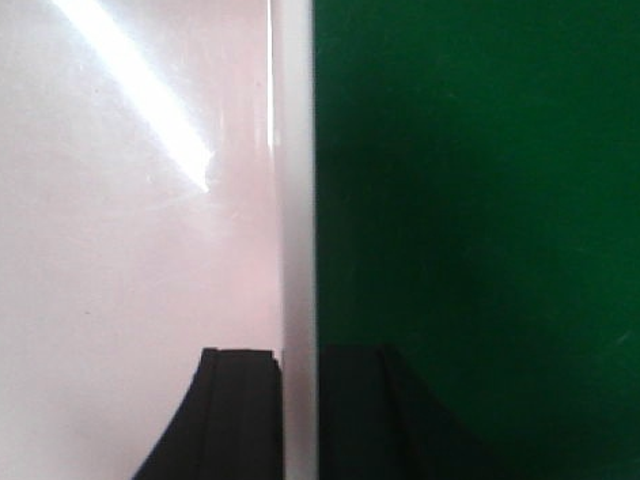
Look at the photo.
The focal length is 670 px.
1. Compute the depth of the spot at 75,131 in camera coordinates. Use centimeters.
~19.7 cm
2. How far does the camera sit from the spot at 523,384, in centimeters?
~29.6 cm
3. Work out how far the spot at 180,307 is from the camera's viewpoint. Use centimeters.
~20.9 cm
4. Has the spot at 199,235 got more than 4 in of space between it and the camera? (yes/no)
yes
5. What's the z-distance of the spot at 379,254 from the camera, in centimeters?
~30.3 cm
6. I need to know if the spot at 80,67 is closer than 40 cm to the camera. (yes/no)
yes
